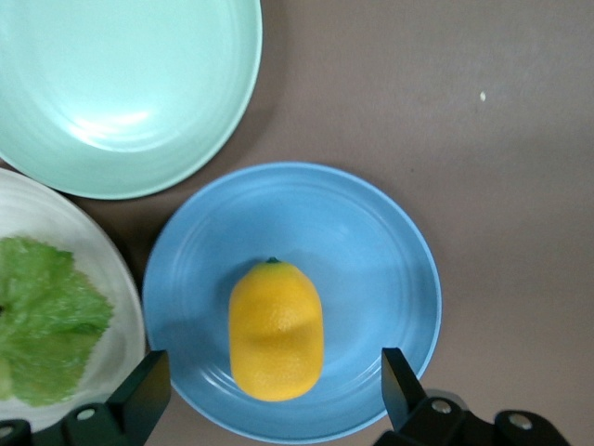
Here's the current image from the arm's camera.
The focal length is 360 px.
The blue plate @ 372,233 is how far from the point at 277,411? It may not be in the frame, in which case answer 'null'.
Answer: They're about 14.5 centimetres apart.
